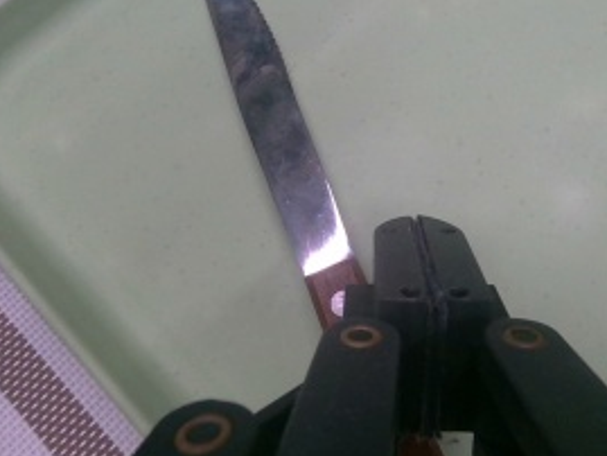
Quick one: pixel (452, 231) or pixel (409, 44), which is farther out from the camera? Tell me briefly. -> I think pixel (409, 44).
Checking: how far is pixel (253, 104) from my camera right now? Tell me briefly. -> 14 cm from the camera.
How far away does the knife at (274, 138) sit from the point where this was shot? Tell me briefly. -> The depth is 13 cm.
